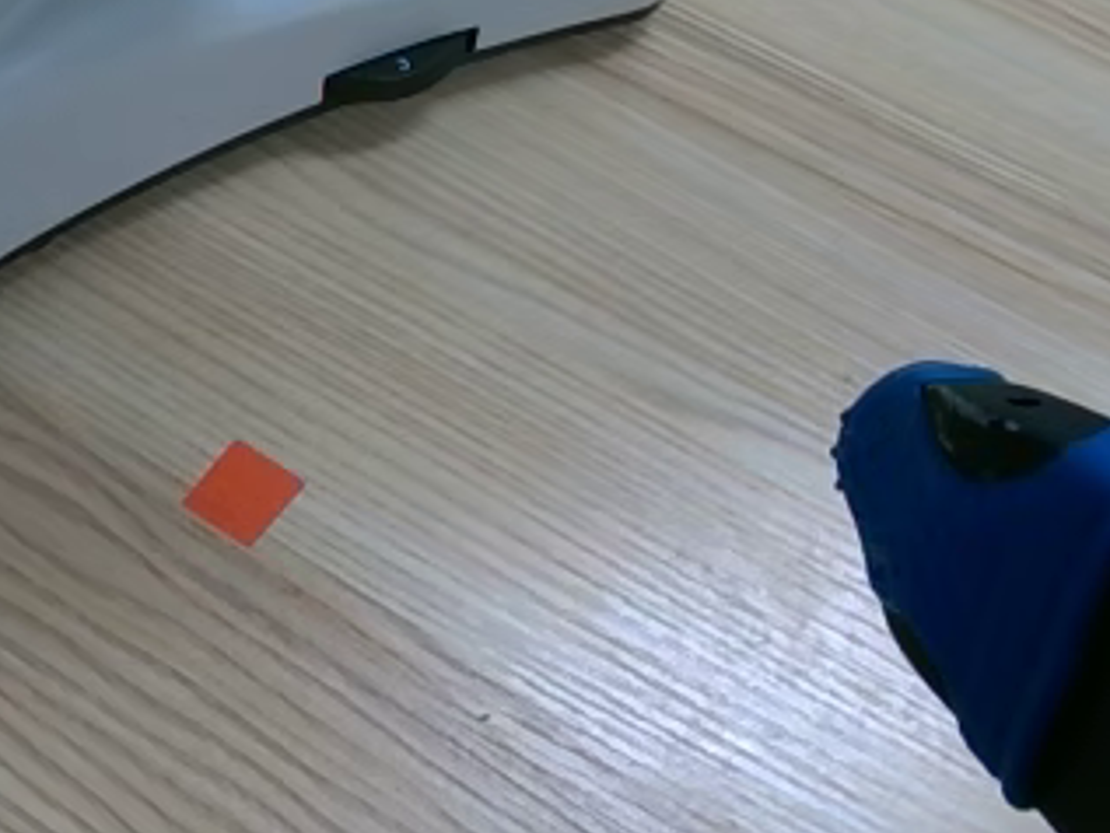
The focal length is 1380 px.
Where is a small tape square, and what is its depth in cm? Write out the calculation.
Pixel: (239, 495)
Endpoints: (210, 529), (269, 460)
Size in pixels = sqrt((269 - 210)^2 + (529 - 460)^2) = 91 px
Actual size: about 2.0 cm
Distance = focal length * actual size / size in pixels = 1380 * 2.0 / 91 = 30.3 cm
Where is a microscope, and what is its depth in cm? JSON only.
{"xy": [190, 5], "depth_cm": 29.2}
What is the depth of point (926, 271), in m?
0.346
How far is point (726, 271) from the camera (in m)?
0.340
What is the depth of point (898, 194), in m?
0.358
